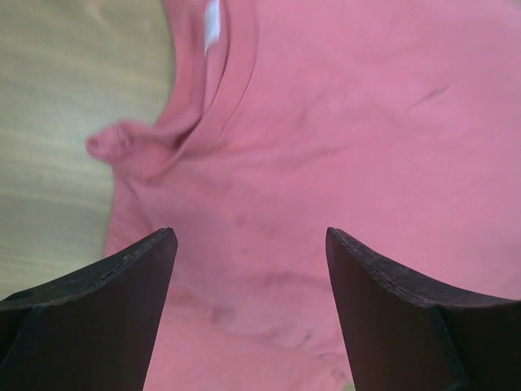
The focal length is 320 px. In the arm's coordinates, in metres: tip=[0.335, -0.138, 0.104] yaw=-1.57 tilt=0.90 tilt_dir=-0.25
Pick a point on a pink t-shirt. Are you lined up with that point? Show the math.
Pink t-shirt: at (364, 117)
Going straight down, the gripper lands at: (217, 218)
Error right in the picture ≈ 0.124 m
Error up in the picture ≈ 0.082 m
Picture right, in the arm's axes = (cos(yaw), sin(yaw)) = (cos(-1.57), sin(-1.57)) = (0.001, -1.000)
Picture up, in the arm's axes = (-sin(yaw), cos(yaw)) = (1.000, 0.001)
Move = error right * picture right + error up * picture up = 0.124 * (0.001, -1.000) + 0.082 * (1.000, 0.001) = (0.082, -0.124) m
Goal = tip + move = (0.335, -0.138) + (0.082, -0.124) = (0.417, -0.262) m
Distance to move = sqrt(0.082^2 + (-0.124)^2) = 0.149 m
Lined up (within 0.02 m)? 0.149 >= 0.02, so no
